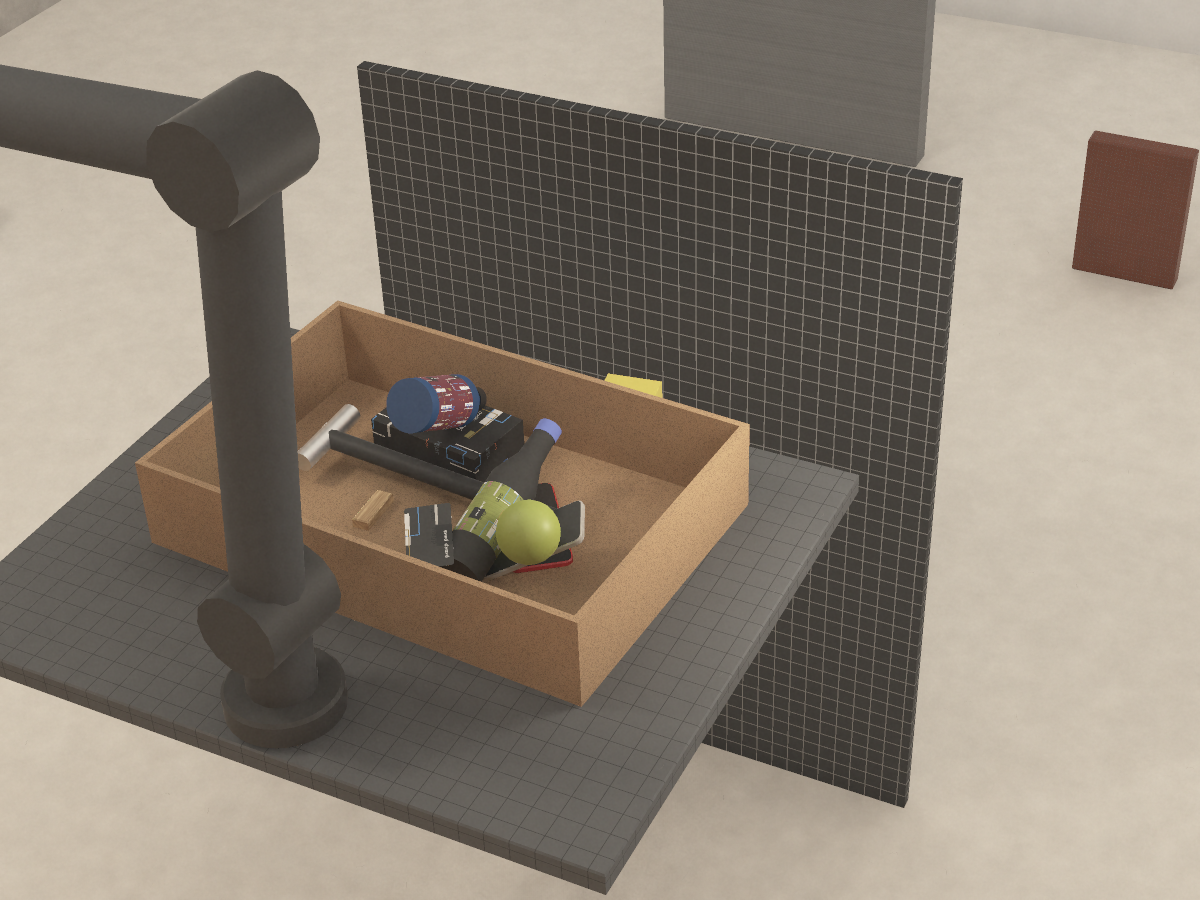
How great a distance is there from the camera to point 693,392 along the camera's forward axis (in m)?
2.890

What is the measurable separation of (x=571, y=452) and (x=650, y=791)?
1.938 feet

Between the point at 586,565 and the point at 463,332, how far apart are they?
31.66 inches

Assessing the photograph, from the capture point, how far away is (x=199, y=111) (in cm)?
166.7

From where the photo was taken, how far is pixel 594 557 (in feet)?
7.638

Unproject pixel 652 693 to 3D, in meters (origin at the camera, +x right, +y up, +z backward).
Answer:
(0.057, -0.264, -2.144)

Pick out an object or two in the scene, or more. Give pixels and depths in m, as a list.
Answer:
- bottle (434, 403): 2.332 m
- hammer (380, 456): 2.434 m

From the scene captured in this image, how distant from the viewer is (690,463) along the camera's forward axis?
94.70 inches

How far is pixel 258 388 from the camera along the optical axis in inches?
72.17

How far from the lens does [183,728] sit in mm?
2129

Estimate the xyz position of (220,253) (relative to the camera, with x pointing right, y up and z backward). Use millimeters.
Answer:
(-333, 173, -1738)

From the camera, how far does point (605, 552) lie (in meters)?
2.335

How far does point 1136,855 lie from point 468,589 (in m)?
1.449

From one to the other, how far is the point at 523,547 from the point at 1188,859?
4.655 ft

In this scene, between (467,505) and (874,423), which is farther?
(874,423)

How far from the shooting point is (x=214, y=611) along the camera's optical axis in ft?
6.617

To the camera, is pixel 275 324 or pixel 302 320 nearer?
pixel 275 324
